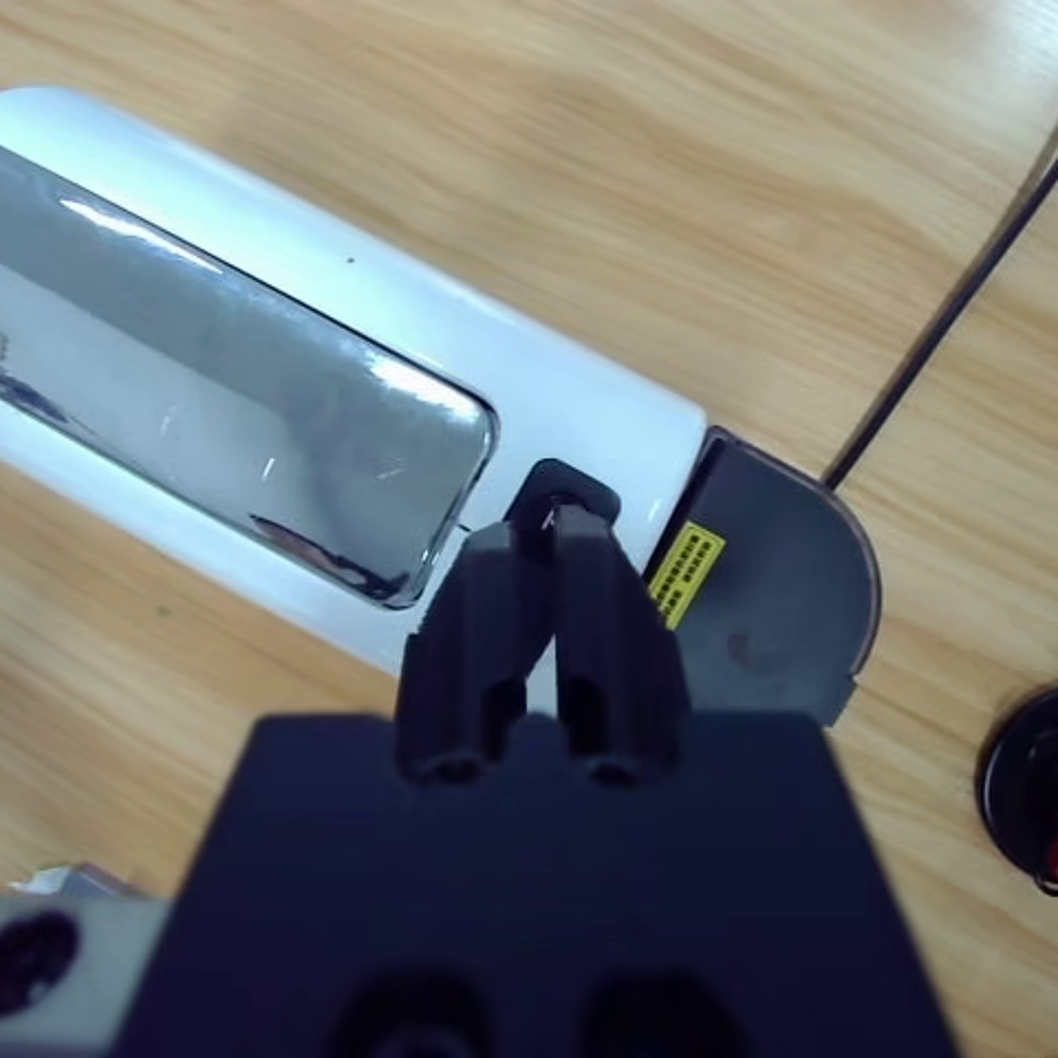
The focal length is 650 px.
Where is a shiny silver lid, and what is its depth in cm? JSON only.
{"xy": [292, 428], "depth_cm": 14.0}
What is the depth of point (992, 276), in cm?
32.5
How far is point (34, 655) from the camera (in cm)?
39.2
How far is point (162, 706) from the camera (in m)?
0.386
